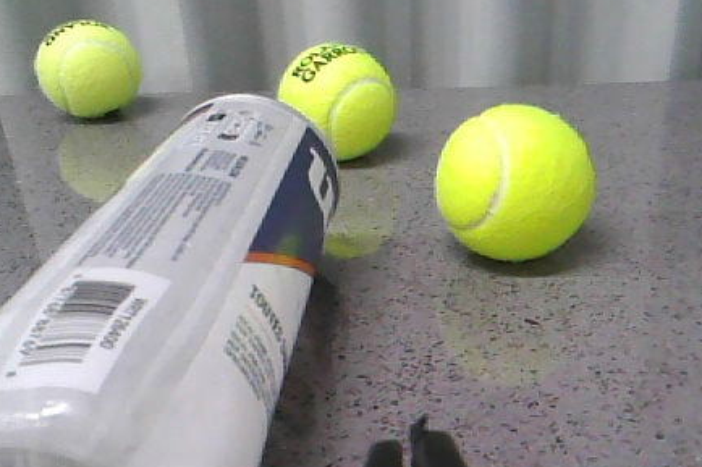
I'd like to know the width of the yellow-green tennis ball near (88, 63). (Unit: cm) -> It measures about 6.9 cm.
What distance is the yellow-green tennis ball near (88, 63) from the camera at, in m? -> Its depth is about 0.544 m.
